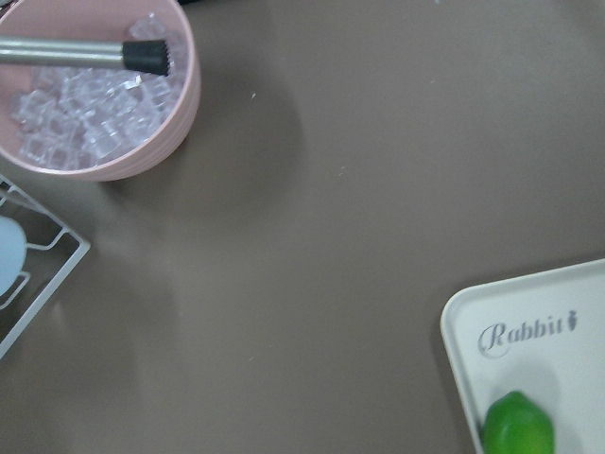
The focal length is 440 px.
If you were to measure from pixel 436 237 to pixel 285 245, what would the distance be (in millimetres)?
139

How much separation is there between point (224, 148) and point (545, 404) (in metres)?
0.37

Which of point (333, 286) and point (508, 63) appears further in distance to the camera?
point (508, 63)

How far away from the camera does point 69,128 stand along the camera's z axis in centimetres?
39.3

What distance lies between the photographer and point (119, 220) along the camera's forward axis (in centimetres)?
43.9

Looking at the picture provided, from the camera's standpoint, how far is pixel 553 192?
401mm

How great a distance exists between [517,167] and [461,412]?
0.739ft

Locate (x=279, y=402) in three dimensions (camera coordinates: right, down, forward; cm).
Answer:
(-2.1, 15.1, 38.5)

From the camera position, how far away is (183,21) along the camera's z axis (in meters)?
0.37

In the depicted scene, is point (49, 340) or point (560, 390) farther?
point (49, 340)

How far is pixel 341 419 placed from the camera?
377 mm

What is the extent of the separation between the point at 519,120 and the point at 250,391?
1.164ft

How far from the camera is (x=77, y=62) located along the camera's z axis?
0.39 metres

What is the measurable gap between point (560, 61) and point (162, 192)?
0.41m

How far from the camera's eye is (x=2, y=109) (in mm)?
393

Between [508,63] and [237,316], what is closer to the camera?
[237,316]

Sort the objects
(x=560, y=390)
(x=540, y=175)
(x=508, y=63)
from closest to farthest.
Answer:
(x=560, y=390) → (x=540, y=175) → (x=508, y=63)

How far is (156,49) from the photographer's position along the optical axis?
0.39m

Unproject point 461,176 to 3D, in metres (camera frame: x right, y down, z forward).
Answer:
(0.149, -0.050, 0.413)

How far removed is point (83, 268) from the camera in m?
0.43

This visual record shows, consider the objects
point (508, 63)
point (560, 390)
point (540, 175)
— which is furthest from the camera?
point (508, 63)

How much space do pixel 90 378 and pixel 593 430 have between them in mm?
437

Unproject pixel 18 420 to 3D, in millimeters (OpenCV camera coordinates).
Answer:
(-264, 177, 405)
